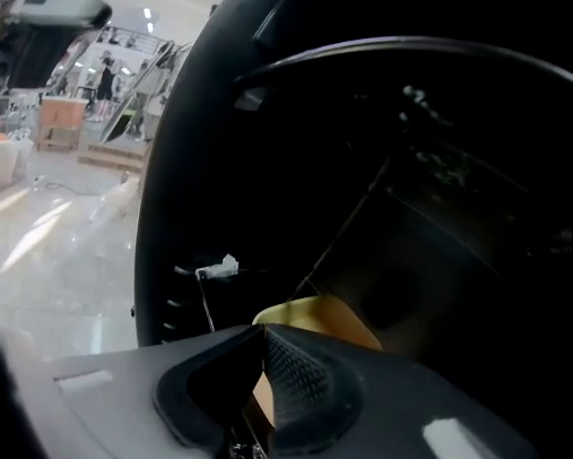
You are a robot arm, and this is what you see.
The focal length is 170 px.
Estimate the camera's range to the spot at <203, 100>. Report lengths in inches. 4.1 in.
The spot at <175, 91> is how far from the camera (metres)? 0.091 m.
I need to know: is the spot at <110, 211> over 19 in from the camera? Yes.
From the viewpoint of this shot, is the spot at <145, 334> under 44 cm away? Yes.
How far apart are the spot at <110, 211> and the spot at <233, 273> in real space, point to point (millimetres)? 1432 mm.
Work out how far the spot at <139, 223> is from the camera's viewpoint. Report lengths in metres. 0.125 m.
